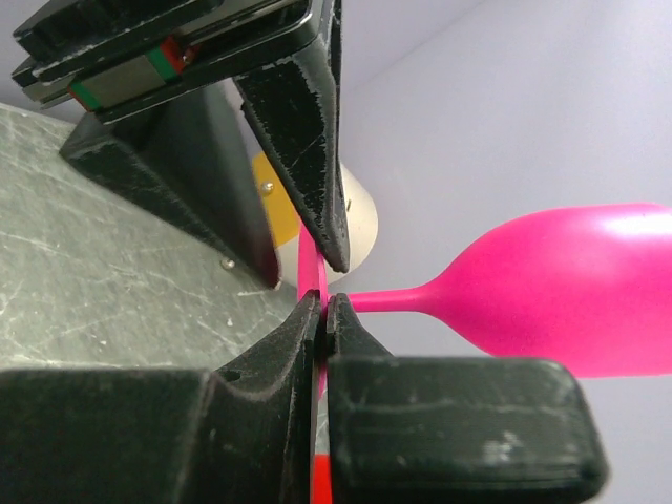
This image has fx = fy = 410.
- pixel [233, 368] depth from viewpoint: 3.1 in.
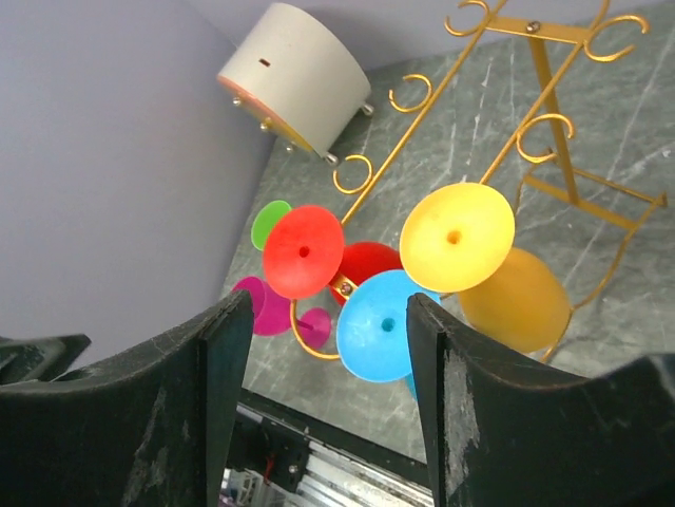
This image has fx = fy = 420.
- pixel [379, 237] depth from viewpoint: 28.5 in.
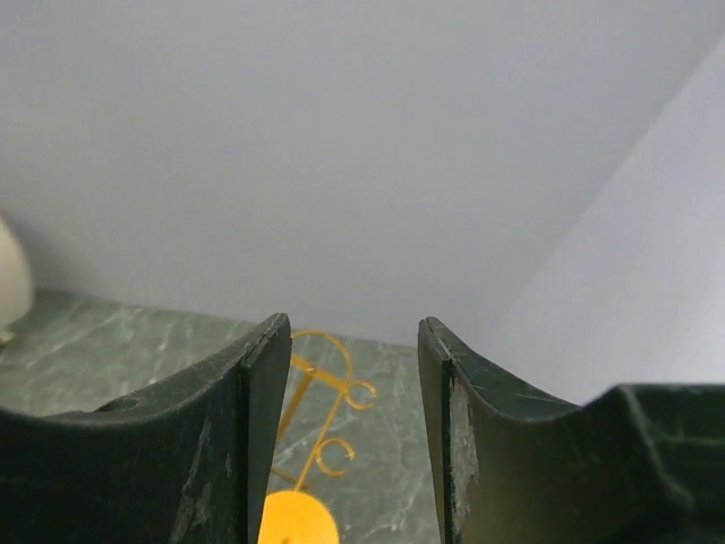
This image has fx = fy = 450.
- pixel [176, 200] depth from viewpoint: 27.7 in.
